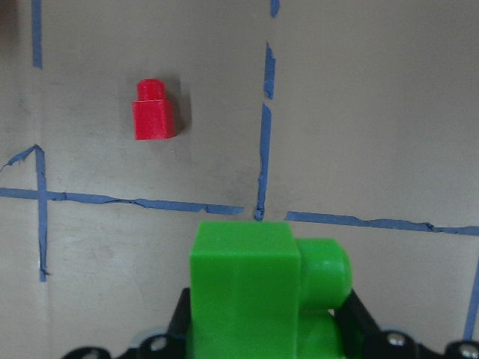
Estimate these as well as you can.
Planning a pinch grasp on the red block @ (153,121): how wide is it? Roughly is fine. 0.04 m
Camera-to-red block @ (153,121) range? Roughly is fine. 0.33 m
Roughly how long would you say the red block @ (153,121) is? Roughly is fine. 0.06 m
